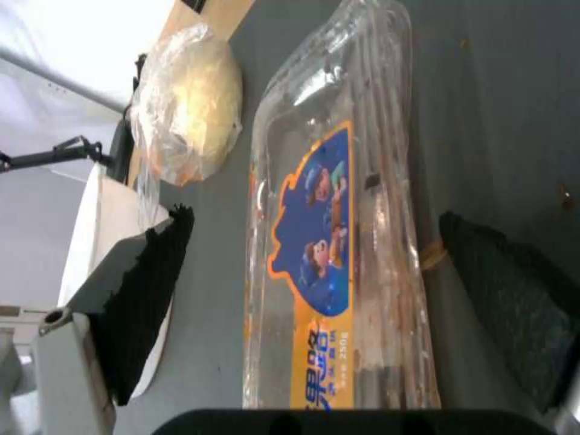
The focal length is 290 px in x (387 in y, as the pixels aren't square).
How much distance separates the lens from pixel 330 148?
0.158m

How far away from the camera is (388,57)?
0.151m

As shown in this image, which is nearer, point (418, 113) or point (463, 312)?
point (463, 312)

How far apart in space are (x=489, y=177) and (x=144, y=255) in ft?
0.429

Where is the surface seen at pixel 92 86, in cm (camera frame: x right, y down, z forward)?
(-54.5, -26.8, 80.5)

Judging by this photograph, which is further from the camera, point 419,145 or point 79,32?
point 79,32

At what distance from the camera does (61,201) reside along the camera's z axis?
3.489 feet

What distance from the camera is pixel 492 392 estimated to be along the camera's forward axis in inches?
4.20

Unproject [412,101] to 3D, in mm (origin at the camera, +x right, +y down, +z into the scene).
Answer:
(62, -43, 148)

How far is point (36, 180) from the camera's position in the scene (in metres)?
1.030

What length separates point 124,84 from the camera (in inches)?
31.91

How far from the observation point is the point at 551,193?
0.339 ft

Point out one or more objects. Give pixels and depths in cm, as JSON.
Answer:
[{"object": "labelled tray", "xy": [327, 241], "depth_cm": 14.8}]

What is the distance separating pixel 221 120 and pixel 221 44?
6.1 centimetres

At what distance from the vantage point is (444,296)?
0.124 meters

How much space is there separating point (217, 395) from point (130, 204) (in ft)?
0.684

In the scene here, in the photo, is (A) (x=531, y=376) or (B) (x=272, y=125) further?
(B) (x=272, y=125)

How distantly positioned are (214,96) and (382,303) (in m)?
0.210
